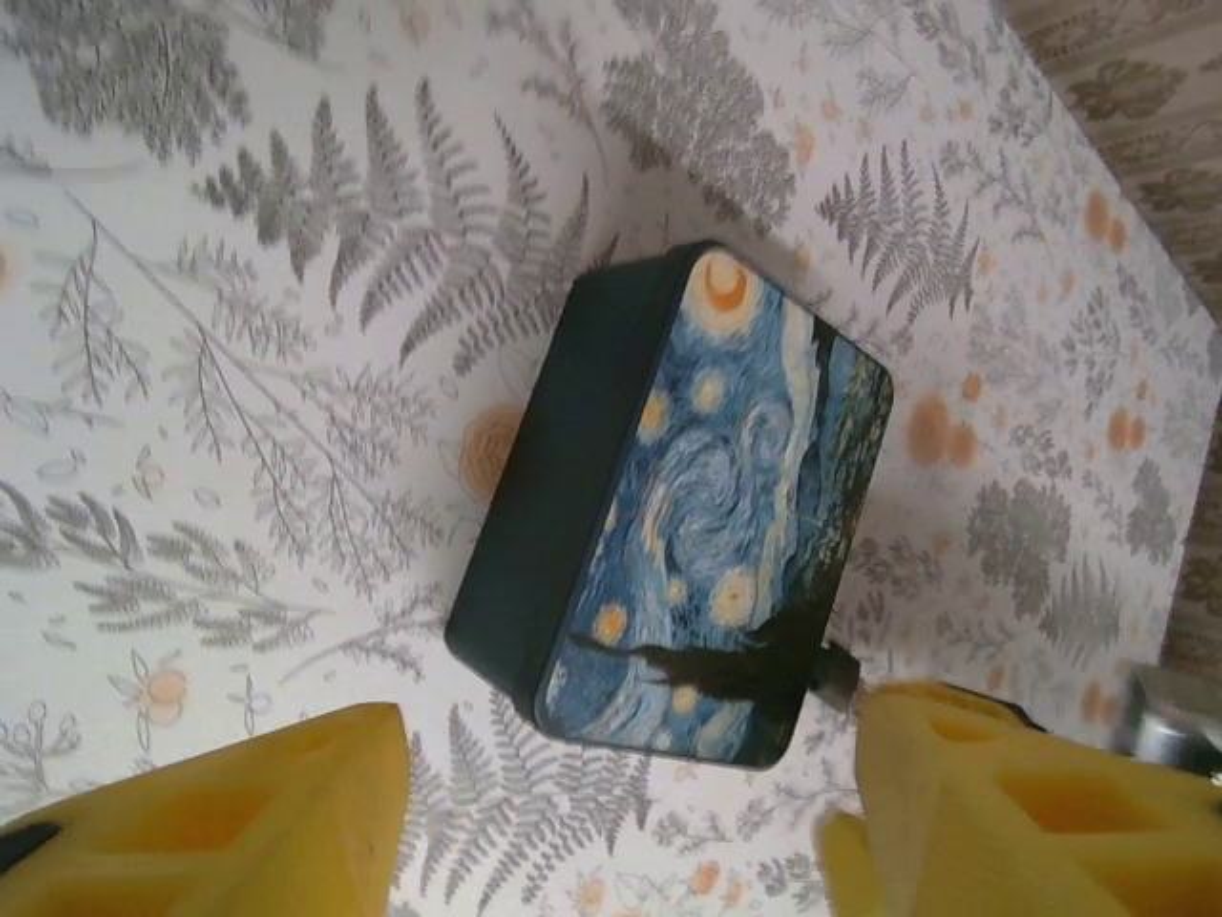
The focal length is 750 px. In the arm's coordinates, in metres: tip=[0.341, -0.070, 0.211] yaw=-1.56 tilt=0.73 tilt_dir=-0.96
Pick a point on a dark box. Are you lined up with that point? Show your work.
Dark box: at (652, 581)
Where the gripper would land, going straight down: (287, 533)
Error right in the picture ≈ 0.099 m
Error up in the picture ≈ -0.017 m
Picture right, in the arm's axes = (cos(yaw), sin(yaw)) = (cos(-1.56), sin(-1.56)) = (0.011, -1.000)
Picture up, in the arm's axes = (-sin(yaw), cos(yaw)) = (1.000, 0.011)
Move = error right · picture right + error up · picture up = 0.099 · (0.011, -1.000) + (-0.017) · (1.000, 0.011) = (-0.016, -0.099) m
Goal = tip + move = (0.341, -0.070) + (-0.016, -0.099) = (0.325, -0.169) m
Length of the move = √((-0.016)² + (-0.099)²) = 0.100 m
Lined up (within 0.02 m)? 0.100 ≥ 0.02, so no
